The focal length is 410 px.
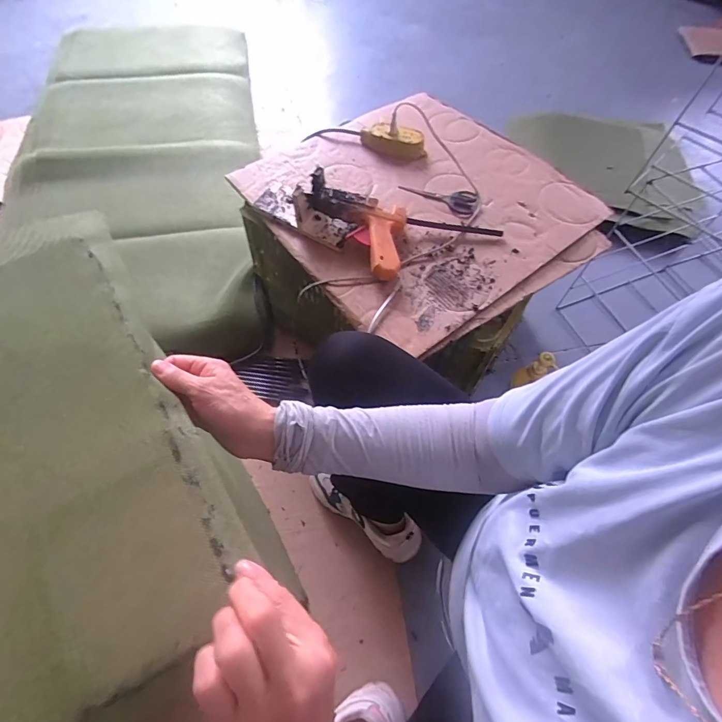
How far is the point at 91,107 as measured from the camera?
1.363 metres

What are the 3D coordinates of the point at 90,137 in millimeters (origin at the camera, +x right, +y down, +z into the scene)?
(-891, -734, 1349)

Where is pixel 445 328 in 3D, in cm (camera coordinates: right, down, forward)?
(13.5, -5.3, 66.0)

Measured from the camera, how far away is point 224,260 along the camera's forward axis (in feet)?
3.506

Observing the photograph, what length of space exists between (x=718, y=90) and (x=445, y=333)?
1.809 metres

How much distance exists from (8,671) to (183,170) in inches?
45.55

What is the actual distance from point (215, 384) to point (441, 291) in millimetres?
450

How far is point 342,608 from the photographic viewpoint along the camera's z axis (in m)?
0.751

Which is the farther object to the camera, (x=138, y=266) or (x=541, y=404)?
(x=138, y=266)

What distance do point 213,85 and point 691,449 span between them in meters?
1.669

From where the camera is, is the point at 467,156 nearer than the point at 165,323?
Yes

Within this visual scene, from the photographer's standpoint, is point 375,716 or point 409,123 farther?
point 409,123

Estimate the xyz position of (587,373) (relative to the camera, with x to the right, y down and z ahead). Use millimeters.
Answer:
(155, 9, 282)

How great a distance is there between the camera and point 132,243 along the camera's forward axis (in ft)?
3.443

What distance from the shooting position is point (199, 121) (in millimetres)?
1401

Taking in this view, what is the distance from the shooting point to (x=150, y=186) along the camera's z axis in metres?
1.141

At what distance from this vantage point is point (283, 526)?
81.3 centimetres

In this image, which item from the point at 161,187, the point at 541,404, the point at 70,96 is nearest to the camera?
the point at 541,404

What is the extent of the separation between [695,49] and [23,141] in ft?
9.195

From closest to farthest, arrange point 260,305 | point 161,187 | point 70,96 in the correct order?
1. point 260,305
2. point 161,187
3. point 70,96

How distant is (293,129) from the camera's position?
147.6 centimetres

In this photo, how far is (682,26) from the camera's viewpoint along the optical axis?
183.2 centimetres

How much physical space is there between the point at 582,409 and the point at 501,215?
1.999 ft
